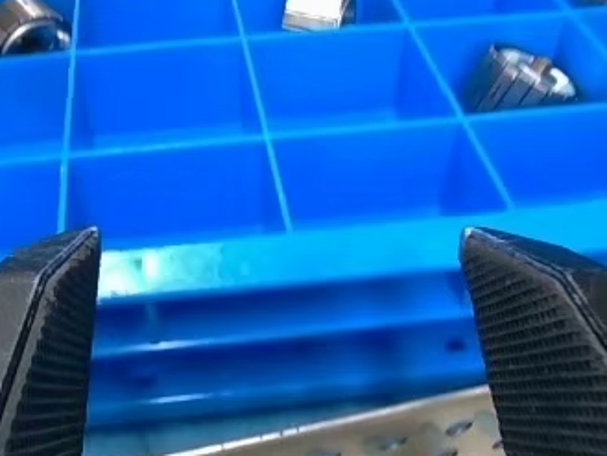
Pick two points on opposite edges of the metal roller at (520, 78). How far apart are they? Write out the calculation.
Physical size ≈ 2.8 cm
Edge pixels: (471, 78), (569, 78)
Apparent size = 569 - 471 = 98 px
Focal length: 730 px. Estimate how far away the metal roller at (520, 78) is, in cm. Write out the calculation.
Depth = focal length × physical size / apparent size = 730 × 2.8 / 98 = 20.9 cm
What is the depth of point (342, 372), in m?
0.172
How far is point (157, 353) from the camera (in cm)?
15.8
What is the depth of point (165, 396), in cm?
16.9
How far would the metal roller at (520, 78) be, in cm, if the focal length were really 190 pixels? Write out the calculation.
Depth = focal length × physical size / apparent size = 190 × 2.8 / 98 = 5.4 cm
